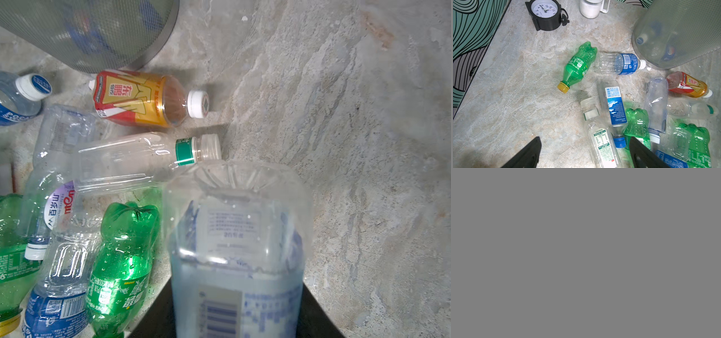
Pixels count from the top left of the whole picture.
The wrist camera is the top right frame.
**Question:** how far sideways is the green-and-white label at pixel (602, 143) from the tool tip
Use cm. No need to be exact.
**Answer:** Probably 4cm to the right.

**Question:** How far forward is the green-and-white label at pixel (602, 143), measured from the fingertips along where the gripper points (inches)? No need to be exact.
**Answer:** 3in more.

